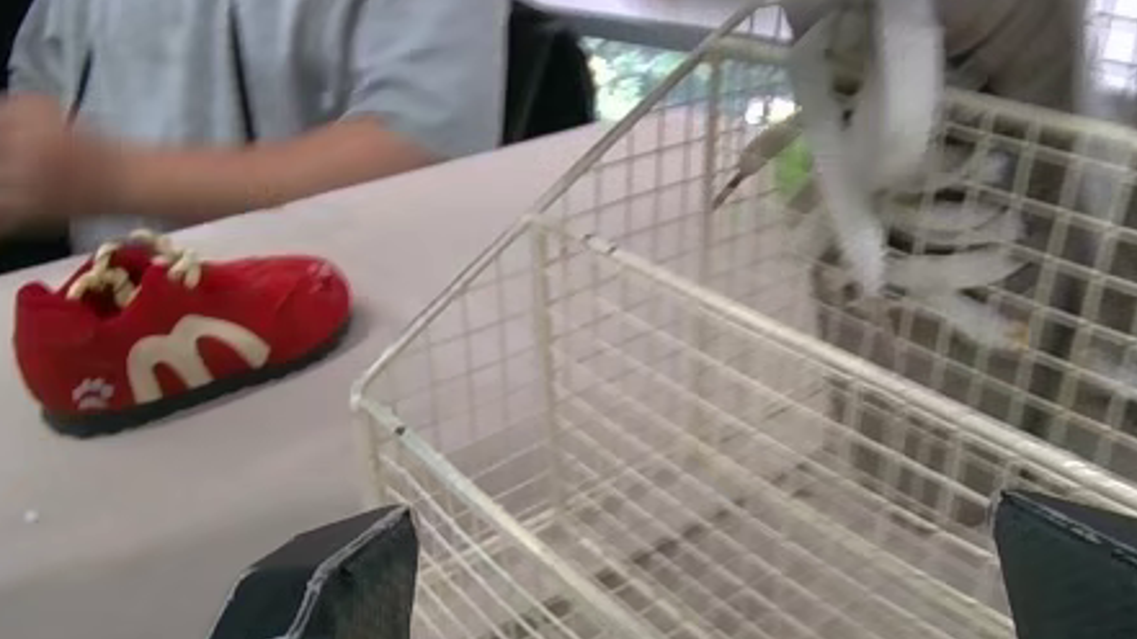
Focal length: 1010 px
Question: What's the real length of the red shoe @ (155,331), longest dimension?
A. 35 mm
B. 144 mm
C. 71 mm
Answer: B.

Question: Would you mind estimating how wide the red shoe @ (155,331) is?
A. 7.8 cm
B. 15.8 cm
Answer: A.

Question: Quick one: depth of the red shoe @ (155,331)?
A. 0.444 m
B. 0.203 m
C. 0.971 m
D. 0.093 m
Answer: A.

